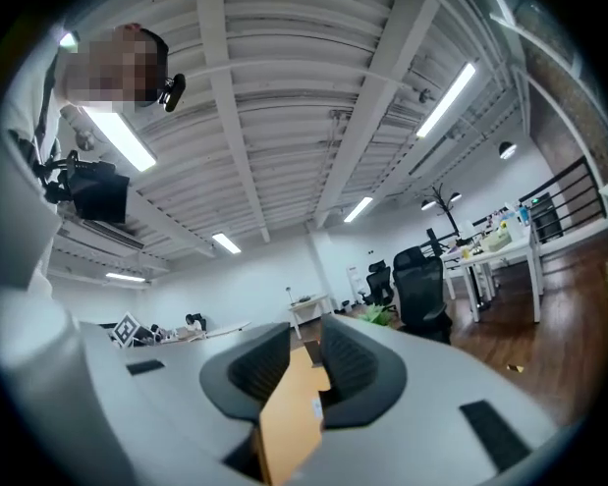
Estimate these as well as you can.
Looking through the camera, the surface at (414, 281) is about 1.104 m away.
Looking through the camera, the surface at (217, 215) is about 2.833 m away.
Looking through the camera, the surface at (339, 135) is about 1.976 m away.
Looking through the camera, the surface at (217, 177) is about 1.950 m away.
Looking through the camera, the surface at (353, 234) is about 5.074 m away.
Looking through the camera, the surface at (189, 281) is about 3.791 m away.
